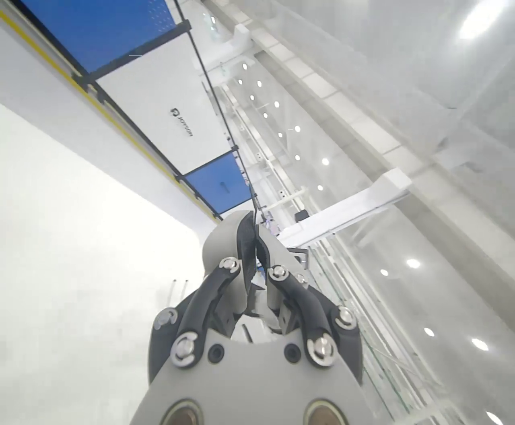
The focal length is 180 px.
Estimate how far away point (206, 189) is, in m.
3.000
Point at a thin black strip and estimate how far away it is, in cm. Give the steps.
Position in the image: (183, 27)
Opposite edges: (90, 79), (189, 23)
Span in pixels = sqrt((189 - 90)^2 + (79 - 23)^2) = 114 px
True span: about 93.7 cm
Depth = focal length * true span / span in pixels = 180 * 93.7 / 114 = 147.9 cm
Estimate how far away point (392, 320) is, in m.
4.161
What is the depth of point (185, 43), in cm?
150.0
